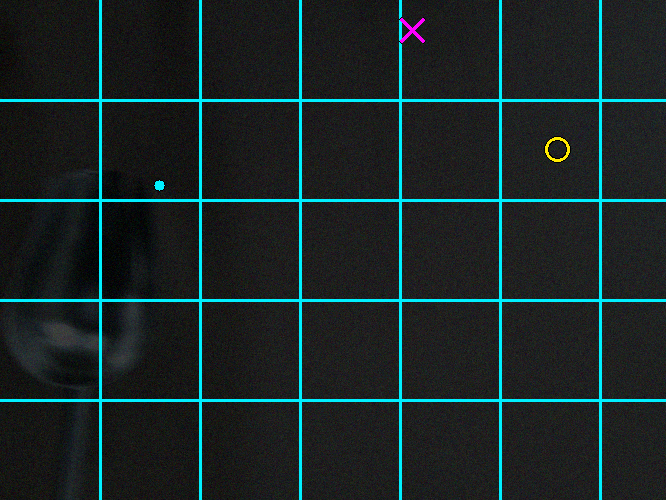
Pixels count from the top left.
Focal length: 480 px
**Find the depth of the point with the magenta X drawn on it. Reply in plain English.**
About 34.3 cm.

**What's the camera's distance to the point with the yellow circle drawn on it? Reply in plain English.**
It's roughly 34.5 cm from the lens.

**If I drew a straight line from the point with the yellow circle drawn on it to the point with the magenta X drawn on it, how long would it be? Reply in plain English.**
That's roughly 13.4 cm.

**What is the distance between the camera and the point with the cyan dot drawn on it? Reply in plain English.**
Close to 34.7 cm.

